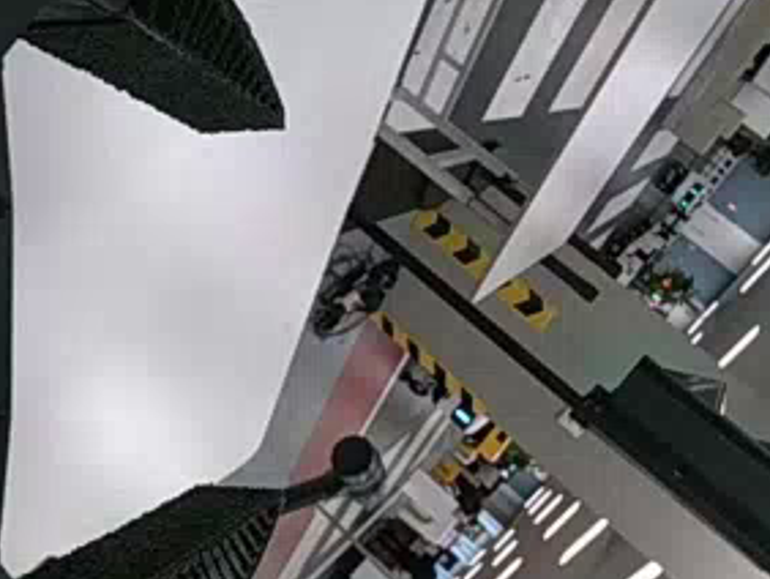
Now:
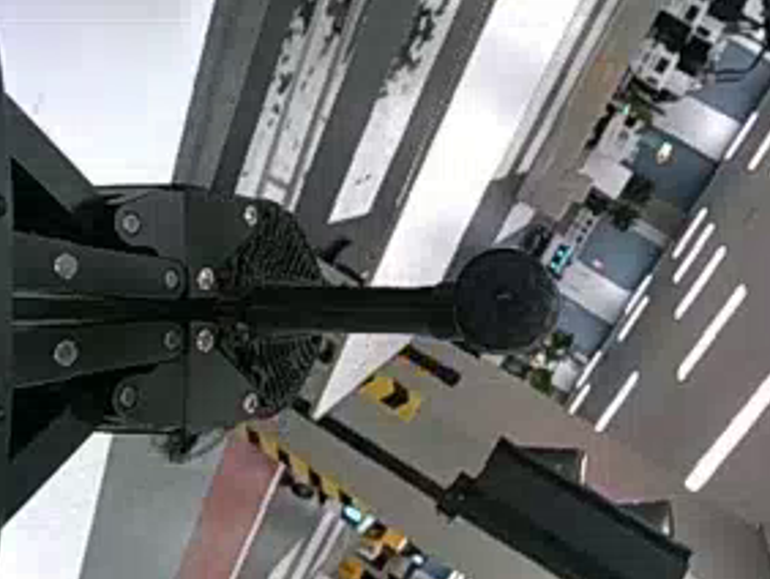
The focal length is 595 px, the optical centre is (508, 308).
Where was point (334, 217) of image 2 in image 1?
[488, 116]
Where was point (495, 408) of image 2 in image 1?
[629, 331]
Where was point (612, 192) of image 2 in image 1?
[762, 131]
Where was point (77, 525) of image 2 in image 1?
[285, 349]
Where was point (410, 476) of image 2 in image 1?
[549, 380]
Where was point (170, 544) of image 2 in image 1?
[303, 414]
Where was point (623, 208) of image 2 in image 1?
[768, 151]
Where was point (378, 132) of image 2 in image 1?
[544, 27]
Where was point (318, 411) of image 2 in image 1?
[477, 294]
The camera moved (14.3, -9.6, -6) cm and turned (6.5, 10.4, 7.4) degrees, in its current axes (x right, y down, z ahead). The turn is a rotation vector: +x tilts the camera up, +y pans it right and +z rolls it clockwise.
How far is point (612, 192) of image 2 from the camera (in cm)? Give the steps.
Same point in image 1: (762, 131)
Lens distortion: small
Corrected for the turn = (762, 131) rotated by (-6.5, -10.4, -7.4) degrees = (619, 188)
Shift in x = 619 − 612 = 7 px, too small to triangulate
Estimated depth ≈ 1134.1 cm
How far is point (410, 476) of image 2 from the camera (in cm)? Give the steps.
Same point in image 1: (549, 380)
Lens distortion: small
Corrected for the turn = (549, 380) rotated by (-6.5, -10.4, -7.4) degrees = (454, 451)
Shift in x = 454 − 410 = 44 px
Pixels from centre = 454 − 508 = -54 px
Depth = (focal length × move right − pixels from centre × move ahead) ÷ shift = (595 × 14.3 − (-54) × (-6)) ÷ 44 = (8508.5 − 324) ÷ 44 = 8184.5 ÷ 44 = 186.0 cm
